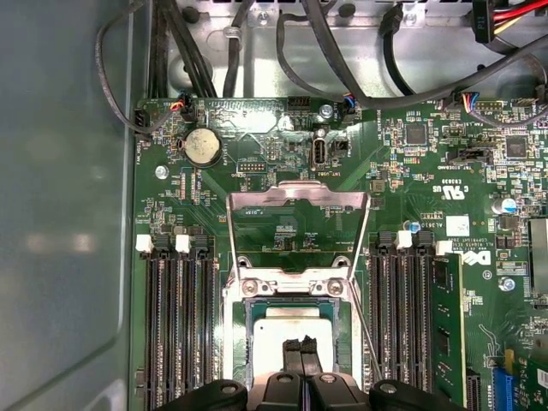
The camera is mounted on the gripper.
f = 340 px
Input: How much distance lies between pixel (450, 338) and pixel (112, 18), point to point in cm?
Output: Approximately 23.4 centimetres.
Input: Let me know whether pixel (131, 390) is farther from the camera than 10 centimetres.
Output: yes
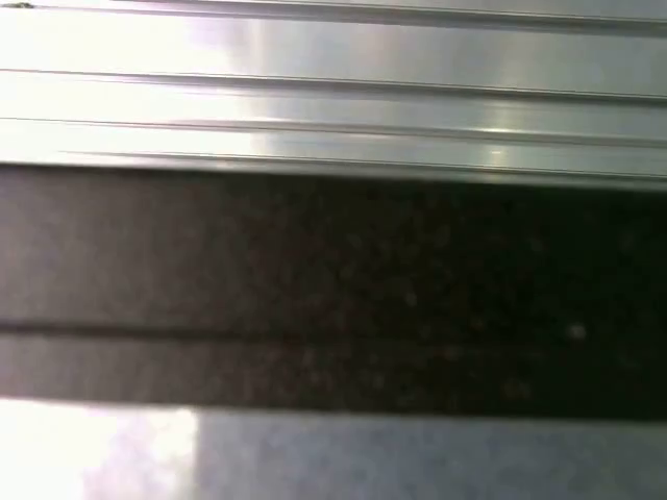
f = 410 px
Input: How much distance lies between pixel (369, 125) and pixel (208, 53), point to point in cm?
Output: Approximately 8.5 centimetres.
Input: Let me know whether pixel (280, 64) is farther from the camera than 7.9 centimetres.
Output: yes
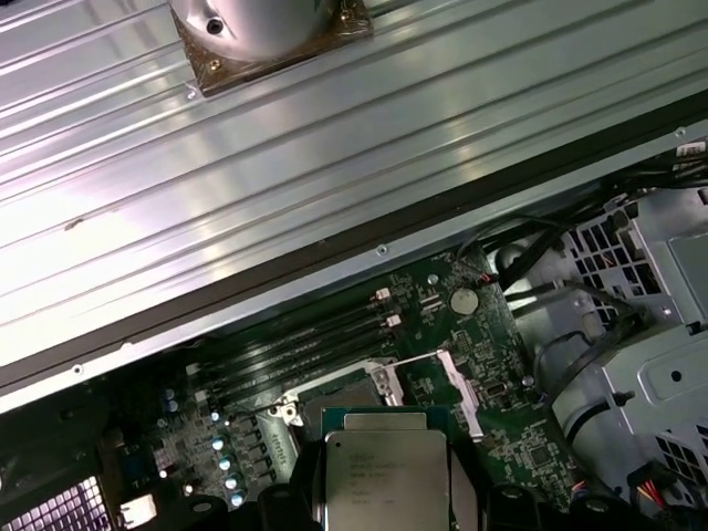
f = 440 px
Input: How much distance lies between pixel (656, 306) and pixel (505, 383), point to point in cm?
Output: Approximately 10.8 centimetres.
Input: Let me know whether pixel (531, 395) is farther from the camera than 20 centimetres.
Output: yes
